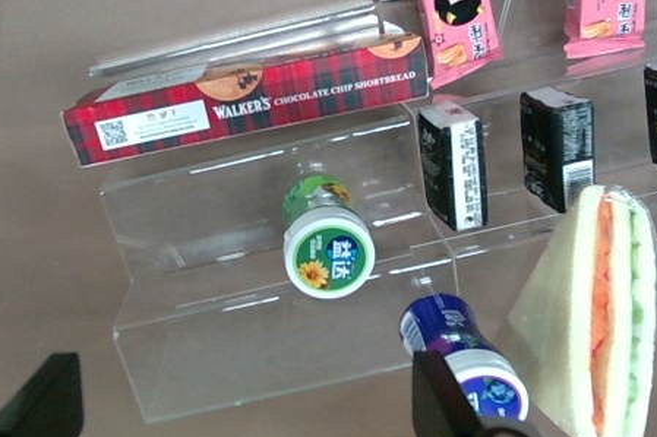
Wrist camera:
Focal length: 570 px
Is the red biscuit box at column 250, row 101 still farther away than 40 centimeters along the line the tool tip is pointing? Nope
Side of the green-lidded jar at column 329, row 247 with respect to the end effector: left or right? Right
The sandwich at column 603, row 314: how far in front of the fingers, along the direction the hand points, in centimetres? Approx. 15.2 centimeters
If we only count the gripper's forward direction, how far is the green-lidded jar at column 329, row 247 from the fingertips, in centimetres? Approx. 18.0 centimeters
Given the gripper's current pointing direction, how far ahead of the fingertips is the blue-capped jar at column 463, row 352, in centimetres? Approx. 14.5 centimeters
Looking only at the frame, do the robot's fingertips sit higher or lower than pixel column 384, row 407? Higher
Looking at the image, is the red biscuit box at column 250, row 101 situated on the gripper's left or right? Left
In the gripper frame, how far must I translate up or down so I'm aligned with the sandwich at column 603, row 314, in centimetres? 5.1 centimeters down
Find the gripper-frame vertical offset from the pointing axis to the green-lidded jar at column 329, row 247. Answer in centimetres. 2.0 centimeters down
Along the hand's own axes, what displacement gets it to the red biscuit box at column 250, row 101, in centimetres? 1.5 centimeters left, 6.5 centimeters up, 22.3 centimeters forward
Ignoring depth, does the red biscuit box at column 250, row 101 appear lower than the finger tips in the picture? Nope
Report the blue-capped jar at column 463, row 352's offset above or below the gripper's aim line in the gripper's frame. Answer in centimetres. 7.0 centimeters down
